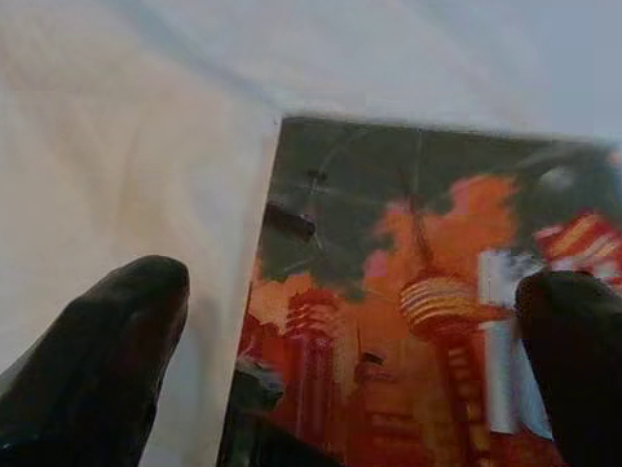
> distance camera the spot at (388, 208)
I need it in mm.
140 mm.
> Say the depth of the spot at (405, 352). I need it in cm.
12.2 cm.
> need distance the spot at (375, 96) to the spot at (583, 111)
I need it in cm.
6.5 cm.
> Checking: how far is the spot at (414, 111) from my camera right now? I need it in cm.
16.4 cm.
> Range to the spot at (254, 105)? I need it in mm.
167 mm.
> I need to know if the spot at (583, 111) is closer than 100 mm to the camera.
No.
